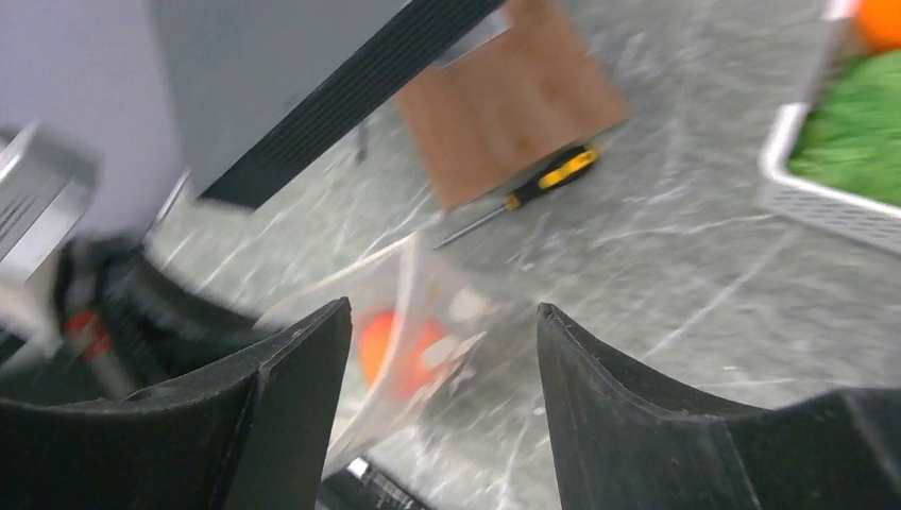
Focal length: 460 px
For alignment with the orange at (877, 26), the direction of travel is right.
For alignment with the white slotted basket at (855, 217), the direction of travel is right.
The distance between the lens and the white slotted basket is 36 cm.
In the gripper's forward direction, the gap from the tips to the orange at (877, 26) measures 28 cm.
